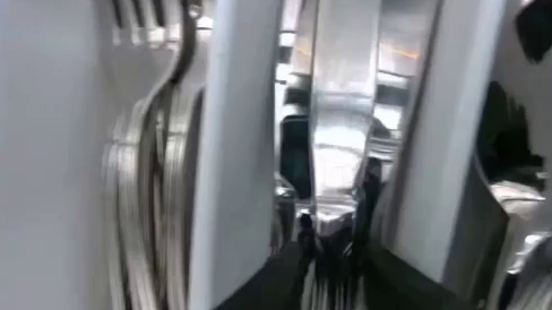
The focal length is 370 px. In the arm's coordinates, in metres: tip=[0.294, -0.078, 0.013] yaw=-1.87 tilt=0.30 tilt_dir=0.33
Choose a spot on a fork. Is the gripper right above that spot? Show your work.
Fork: pixel (145, 14)
Where the gripper would land: (335, 251)
Offset right in the picture ≈ -0.058 m
Offset up in the picture ≈ 0.071 m
Picture right, in the arm's axes = (cos(yaw), sin(yaw)) = (cos(-1.87), sin(-1.87)) = (-0.295, -0.956)
Picture up, in the arm's axes = (-sin(yaw), cos(yaw)) = (0.956, -0.295)
Move = offset right · picture right + offset up · picture up = -0.058 · (-0.295, -0.956) + 0.071 · (0.956, -0.295) = (0.085, 0.035) m
Target = tip + move = (0.294, -0.078) + (0.085, 0.035) = (0.379, -0.043) m
Distance to move = √(0.085² + 0.035²) = 0.092 m
Lined up (within 0.02 m)? 0.092 ≥ 0.02, so no
